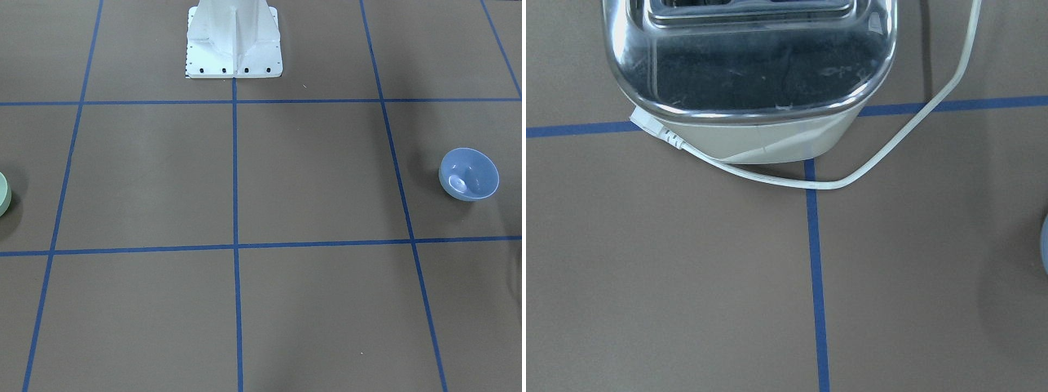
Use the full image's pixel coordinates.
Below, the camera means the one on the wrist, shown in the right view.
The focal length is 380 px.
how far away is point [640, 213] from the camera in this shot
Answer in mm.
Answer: It's about 371mm away.
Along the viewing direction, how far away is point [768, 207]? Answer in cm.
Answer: Roughly 37cm from the viewpoint.
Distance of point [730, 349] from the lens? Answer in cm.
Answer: That's 37cm.
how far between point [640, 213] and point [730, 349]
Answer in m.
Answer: It comes to 0.16m.
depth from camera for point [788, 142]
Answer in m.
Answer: Somewhere near 0.26m.
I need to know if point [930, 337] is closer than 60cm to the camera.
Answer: yes
